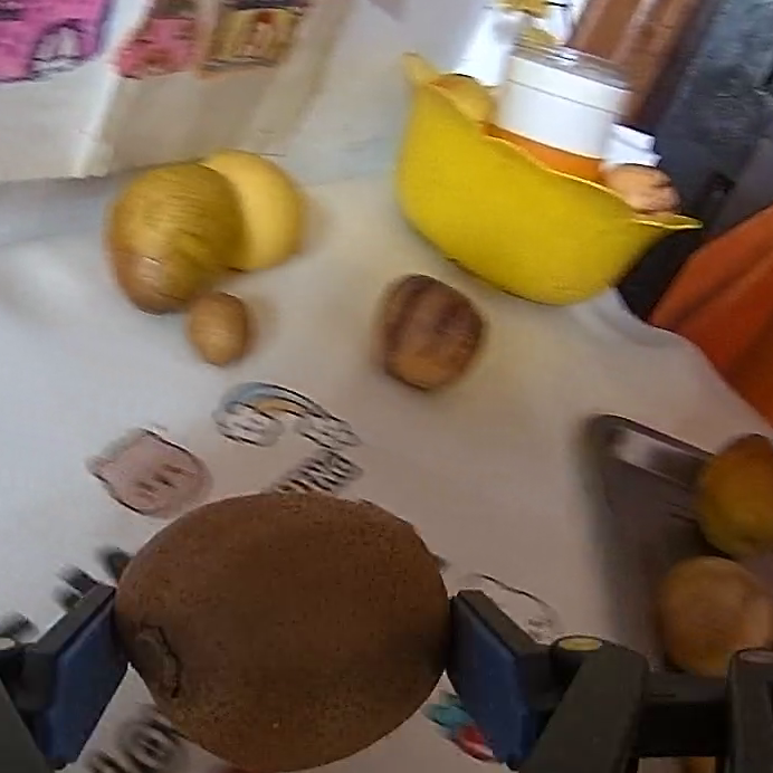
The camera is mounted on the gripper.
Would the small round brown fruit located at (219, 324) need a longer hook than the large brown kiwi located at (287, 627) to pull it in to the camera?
yes
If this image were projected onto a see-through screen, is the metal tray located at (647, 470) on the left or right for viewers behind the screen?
left
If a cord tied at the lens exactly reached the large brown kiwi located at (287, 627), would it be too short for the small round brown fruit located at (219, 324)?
yes
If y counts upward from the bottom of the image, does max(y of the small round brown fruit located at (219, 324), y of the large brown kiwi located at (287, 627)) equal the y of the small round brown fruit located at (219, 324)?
yes
